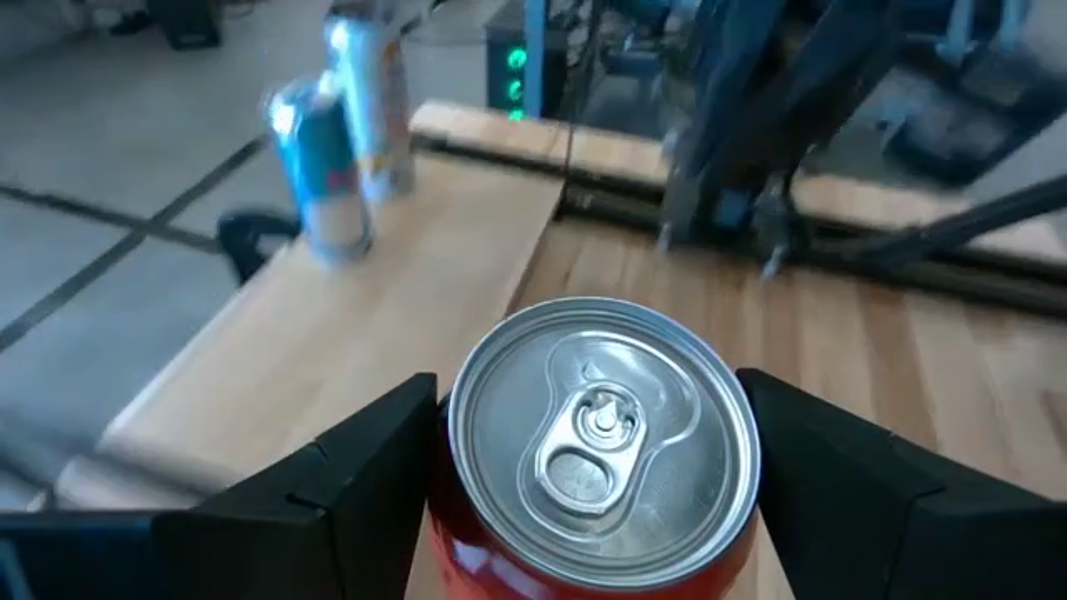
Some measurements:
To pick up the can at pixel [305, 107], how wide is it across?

~4.8 cm

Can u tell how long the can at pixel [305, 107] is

~13.6 cm

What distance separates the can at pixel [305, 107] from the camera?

~34.8 cm

